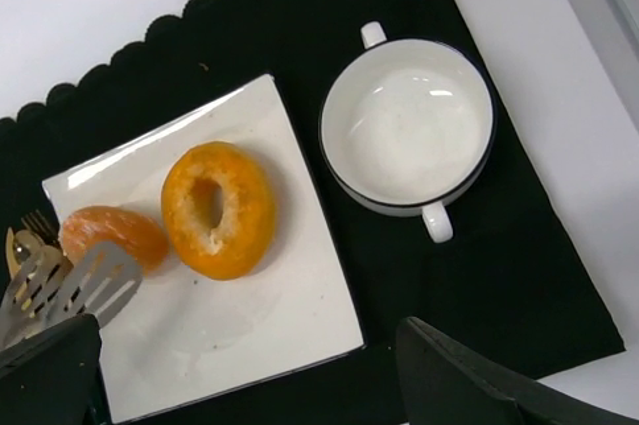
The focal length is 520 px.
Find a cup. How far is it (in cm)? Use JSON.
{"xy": [407, 116], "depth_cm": 35.2}
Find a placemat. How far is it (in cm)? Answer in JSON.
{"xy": [507, 288], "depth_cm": 33.6}
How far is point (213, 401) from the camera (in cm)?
39.6
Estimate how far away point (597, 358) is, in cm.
31.6
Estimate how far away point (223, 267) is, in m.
0.365
